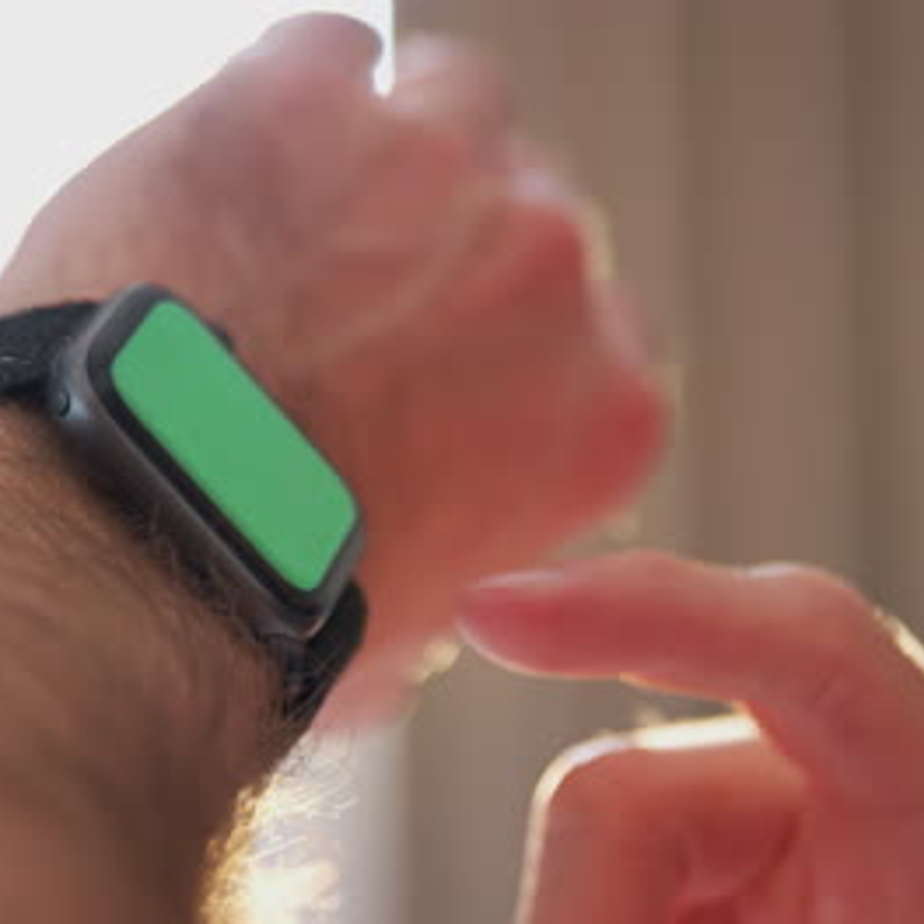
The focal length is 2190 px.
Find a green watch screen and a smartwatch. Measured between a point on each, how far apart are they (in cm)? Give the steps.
Green watch screen: pixel (236, 442), depth ~ 25.2 cm
Smartwatch: pixel (166, 460), depth ~ 24.0 cm
Offset in the image plane ~ 0.7 cm
Depth offset = 25.2 - 24.0 = 1.2 cm
Total distance = sqrt(offset in the image plane**2 + depth offset**2) = sqrt(0.7**2 + 1.2**2) = 1.4 cm
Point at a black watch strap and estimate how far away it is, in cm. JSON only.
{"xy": [26, 383], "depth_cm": 25.4}
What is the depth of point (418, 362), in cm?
36.7
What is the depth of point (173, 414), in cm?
24.5
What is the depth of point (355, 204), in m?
0.36
